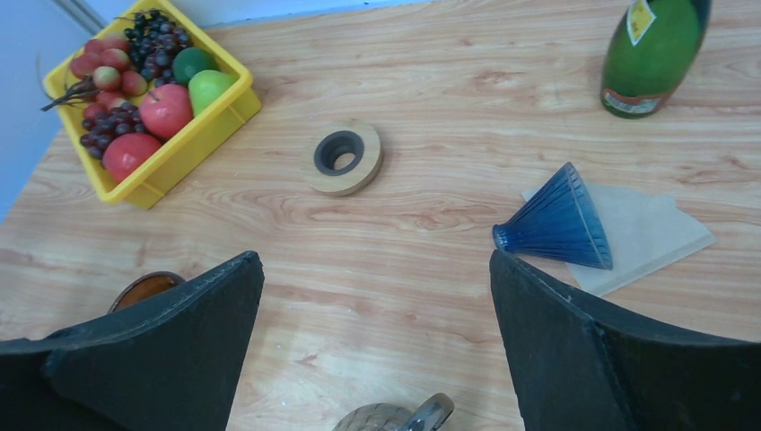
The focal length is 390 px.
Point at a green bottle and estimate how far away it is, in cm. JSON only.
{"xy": [651, 49], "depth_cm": 31.2}
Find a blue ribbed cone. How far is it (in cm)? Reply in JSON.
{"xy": [556, 220], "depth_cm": 30.7}
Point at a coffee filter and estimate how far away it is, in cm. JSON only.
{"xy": [642, 235], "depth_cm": 33.6}
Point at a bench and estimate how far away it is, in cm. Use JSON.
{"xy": [404, 80], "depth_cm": 49.9}
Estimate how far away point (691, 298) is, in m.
0.308
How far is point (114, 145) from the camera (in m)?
0.491
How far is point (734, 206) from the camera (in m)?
0.328
